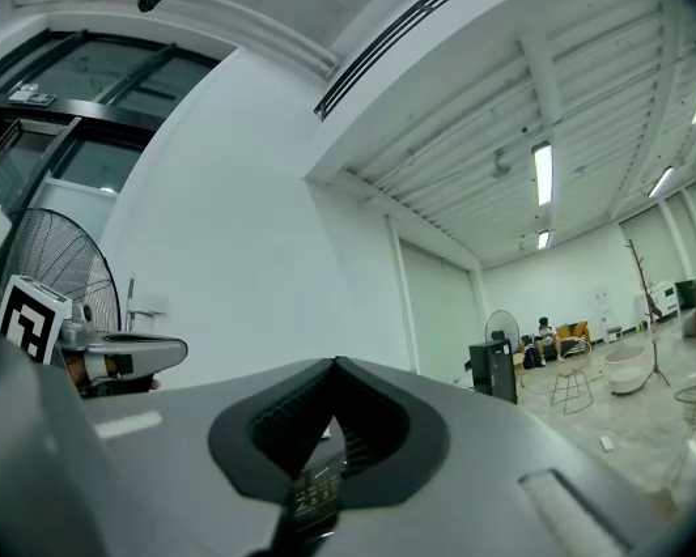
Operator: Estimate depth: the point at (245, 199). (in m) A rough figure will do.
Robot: 1.14 m
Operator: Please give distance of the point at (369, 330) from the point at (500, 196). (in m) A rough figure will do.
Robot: 2.66 m
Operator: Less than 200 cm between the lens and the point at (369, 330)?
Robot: yep
